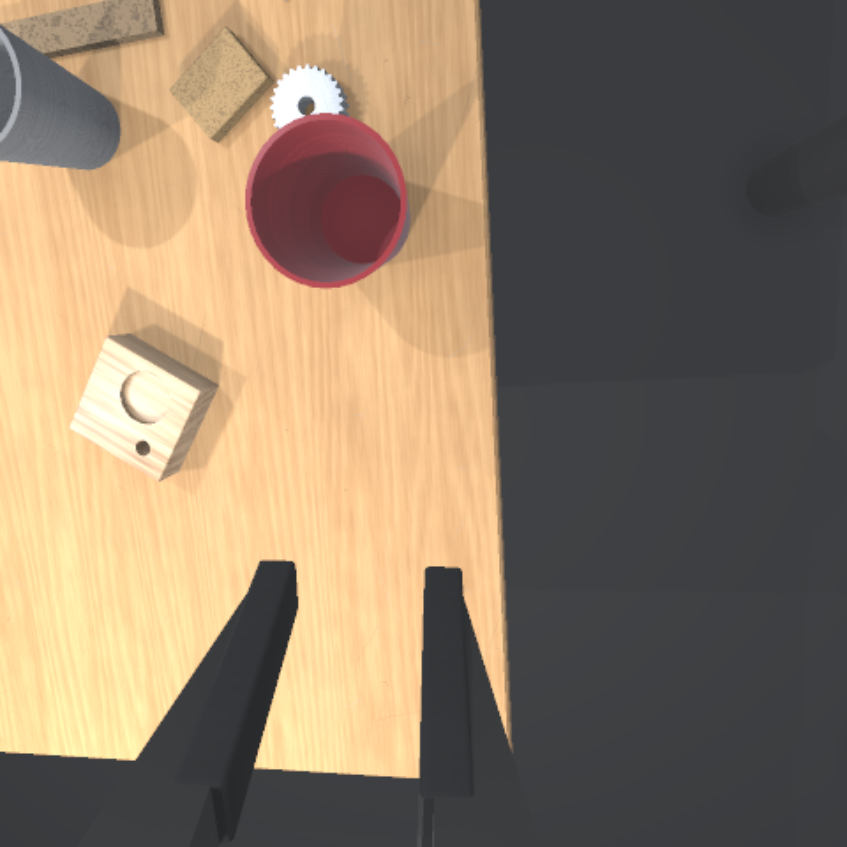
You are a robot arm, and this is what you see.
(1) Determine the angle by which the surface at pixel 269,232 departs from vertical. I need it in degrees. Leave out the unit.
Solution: 9
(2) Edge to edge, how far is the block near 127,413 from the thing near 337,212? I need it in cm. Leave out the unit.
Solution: 11
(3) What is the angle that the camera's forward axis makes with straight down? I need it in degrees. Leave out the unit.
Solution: 14
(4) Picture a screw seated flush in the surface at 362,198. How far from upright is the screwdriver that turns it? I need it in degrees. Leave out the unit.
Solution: 0
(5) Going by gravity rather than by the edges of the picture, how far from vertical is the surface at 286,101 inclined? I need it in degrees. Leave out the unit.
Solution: 90
